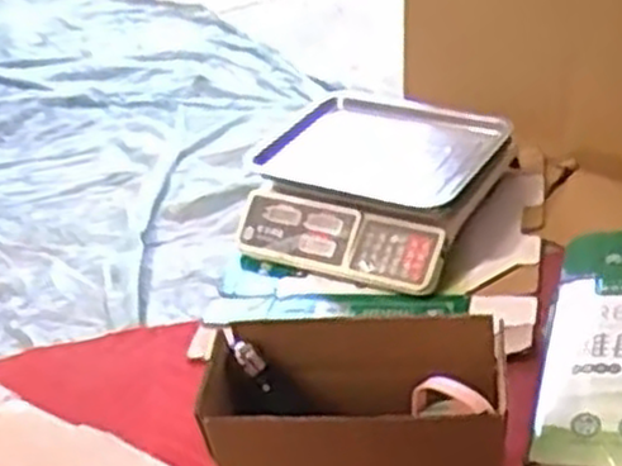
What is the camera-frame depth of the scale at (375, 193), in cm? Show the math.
Opposite edges: (250, 159), (482, 202)
Real size across the line of sight: about 35.5 cm
Size in the image = sqrt((482 - 250)^2 + (202 - 159)^2) = 236 px
Focal length: about 950 px
Depth = focal length * real size / size in the image = 950 * 35.5 / 236 = 142.9 cm
